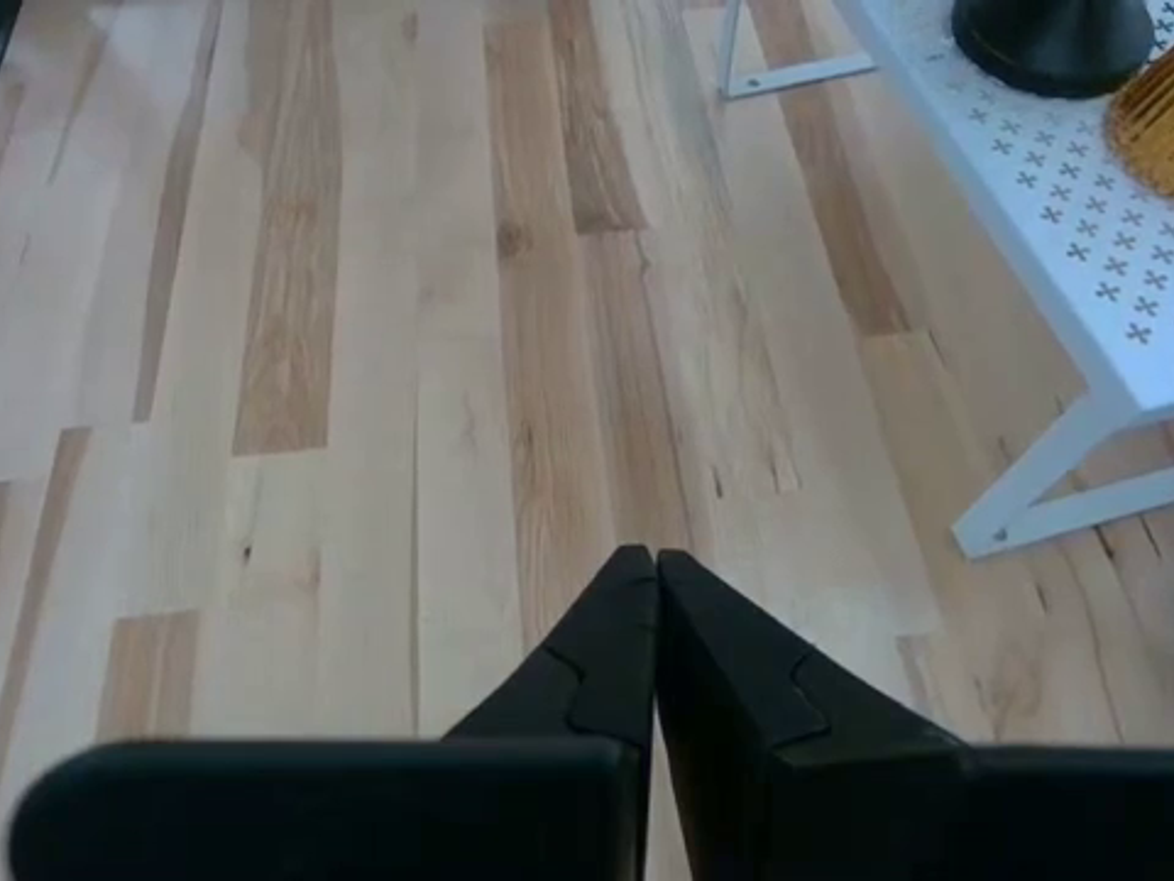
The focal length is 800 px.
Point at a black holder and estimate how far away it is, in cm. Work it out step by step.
Location: (1062, 47)
Opposite edges: (962, 48), (1150, 48)
Apparent size = 1150 − 962 = 188 px
True size ≈ 6.2 cm
Distance = focal length × true size ÷ apparent size = 800 × 6.2 ÷ 188 = 26.4 cm
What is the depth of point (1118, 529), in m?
0.35
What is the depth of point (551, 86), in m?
0.49
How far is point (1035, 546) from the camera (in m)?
0.34
